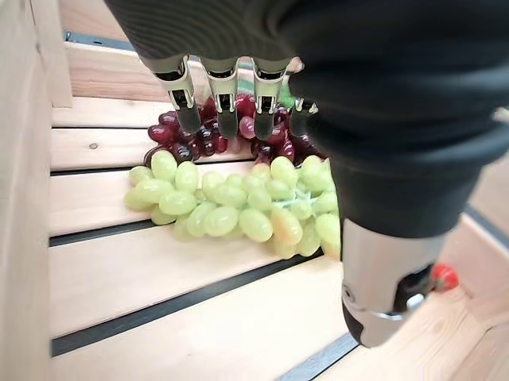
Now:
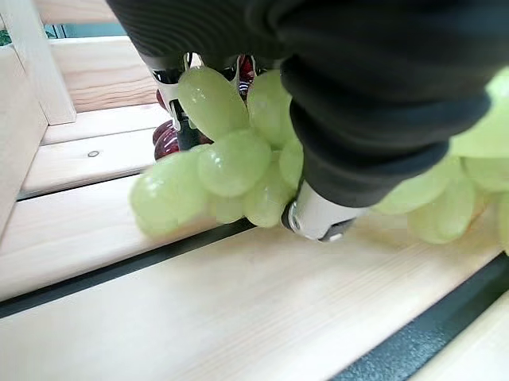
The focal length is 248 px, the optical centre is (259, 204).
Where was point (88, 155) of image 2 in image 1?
[90, 146]
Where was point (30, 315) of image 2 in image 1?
[75, 245]
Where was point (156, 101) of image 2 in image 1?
[139, 99]
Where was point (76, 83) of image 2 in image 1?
[78, 76]
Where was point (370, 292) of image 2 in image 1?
[233, 259]
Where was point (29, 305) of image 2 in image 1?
[70, 240]
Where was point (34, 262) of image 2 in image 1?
[70, 219]
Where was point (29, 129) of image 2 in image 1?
[46, 118]
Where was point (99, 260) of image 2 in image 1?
[105, 224]
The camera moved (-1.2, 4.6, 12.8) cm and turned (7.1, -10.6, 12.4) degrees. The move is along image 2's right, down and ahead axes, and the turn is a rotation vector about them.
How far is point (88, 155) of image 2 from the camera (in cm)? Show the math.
In image 1: (90, 146)
Lens distortion: small
Corrected for the turn = (90, 146) rotated by (-7.1, 10.6, -12.4) degrees = (147, 210)
Shift in x = 147 - 88 = 59 px
Pixels from centre = 147 - 259 = -112 px
Depth = (focal length * move right - pixels from centre * move ahead) / shift = (248 * (-1.2) - (-112) * 12.8) / 59 = (-297.6 - (-1433.6)) / 59 = 1136 / 59 = 19.3 cm
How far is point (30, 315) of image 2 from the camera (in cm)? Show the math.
In image 1: (75, 245)
Lens distortion: small
Corrected for the turn = (75, 245) rotated by (-7.1, 10.6, -12.4) degrees = (148, 303)
Shift in x = 148 - 30 = 118 px
Pixels from centre = 148 - 259 = -111 px
Depth = (focal length * move right - pixels from centre * move ahead) / shift = (248 * (-1.2) - (-111) * 12.8) / 118 = (-297.6 - (-1420.8)) / 118 = 1123.2 / 118 = 9.5 cm
